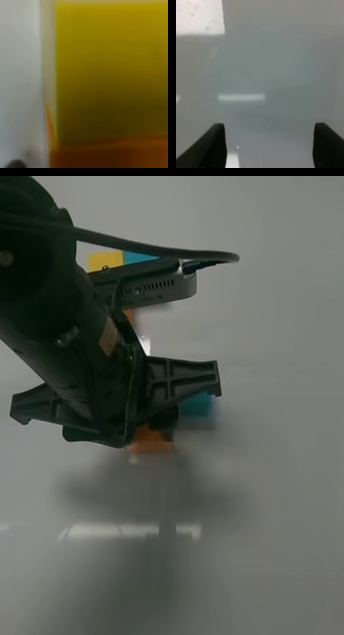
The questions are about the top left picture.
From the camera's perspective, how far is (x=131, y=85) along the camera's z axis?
0.07 meters

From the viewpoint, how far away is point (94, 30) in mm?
63

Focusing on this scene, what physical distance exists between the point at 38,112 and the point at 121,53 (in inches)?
1.95

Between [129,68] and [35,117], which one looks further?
[35,117]

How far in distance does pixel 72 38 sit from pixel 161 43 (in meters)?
0.02

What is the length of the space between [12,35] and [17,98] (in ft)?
0.08

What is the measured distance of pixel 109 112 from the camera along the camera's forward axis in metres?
0.07

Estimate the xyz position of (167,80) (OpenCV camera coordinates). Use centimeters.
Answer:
(2.2, -0.1, 7.2)

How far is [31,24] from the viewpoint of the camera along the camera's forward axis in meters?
0.09

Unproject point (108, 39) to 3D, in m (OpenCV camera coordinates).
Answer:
(0.006, -0.011, 0.064)

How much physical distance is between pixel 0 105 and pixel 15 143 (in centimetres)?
1.8

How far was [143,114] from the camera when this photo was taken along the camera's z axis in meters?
0.07

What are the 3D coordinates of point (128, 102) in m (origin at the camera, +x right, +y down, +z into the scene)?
(0.012, 0.005, 0.072)

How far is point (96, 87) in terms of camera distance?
2.70 inches

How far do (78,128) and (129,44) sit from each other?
26 millimetres

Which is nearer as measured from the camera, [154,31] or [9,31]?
[154,31]

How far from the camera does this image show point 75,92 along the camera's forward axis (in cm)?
6.8

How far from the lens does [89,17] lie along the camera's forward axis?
61mm

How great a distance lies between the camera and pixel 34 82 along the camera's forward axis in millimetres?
99

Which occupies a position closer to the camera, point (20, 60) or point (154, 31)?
point (154, 31)

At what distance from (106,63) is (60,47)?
0.01 m
